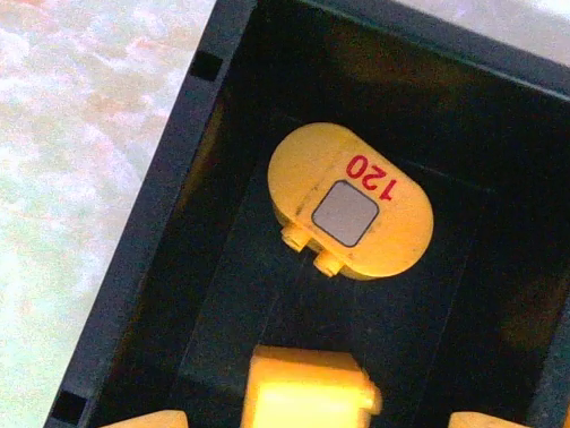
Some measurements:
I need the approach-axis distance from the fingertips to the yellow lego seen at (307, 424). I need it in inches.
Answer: Approx. 1.2 in
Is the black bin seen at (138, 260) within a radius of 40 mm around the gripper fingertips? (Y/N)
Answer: N
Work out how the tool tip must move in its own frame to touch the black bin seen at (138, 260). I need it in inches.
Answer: Left: 1.7 in; up: 0.8 in; forward: 1.0 in
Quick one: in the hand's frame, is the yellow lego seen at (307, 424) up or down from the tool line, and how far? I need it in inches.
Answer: Down: 1.6 in
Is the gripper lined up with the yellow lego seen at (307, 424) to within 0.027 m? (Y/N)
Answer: N
